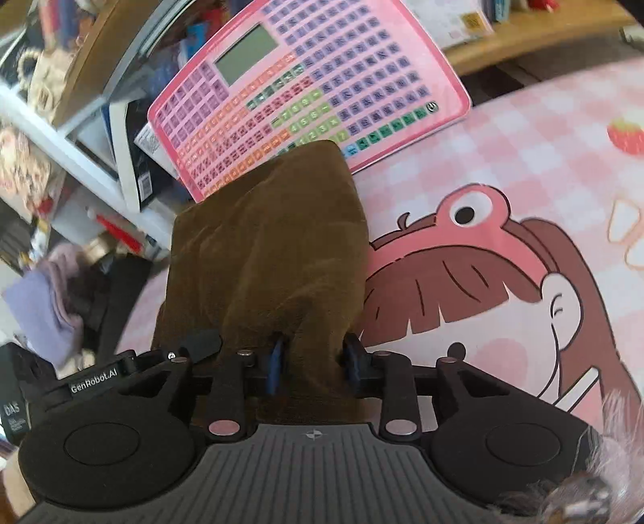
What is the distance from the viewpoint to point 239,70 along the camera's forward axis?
10.01 inches

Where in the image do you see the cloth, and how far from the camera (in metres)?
[274,242], 0.176 metres

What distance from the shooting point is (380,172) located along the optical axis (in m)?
0.249

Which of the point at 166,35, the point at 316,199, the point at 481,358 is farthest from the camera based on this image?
the point at 166,35

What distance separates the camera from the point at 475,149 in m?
0.189

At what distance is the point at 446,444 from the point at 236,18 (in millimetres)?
358

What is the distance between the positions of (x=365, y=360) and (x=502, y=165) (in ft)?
0.537

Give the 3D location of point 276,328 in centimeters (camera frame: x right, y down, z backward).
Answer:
(-1.6, 2.7, -13.4)

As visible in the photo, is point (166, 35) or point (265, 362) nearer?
point (265, 362)

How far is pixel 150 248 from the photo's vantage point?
2.100 ft

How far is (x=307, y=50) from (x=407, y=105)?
106 millimetres

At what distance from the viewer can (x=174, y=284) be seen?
0.216m

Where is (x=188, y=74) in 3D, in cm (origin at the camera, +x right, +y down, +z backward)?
(-14.0, -22.0, -27.0)

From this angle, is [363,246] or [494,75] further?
[494,75]

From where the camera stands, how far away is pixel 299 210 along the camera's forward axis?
0.645ft

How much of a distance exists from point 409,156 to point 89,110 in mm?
502

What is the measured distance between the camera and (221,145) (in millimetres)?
300

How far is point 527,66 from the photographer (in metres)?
0.193
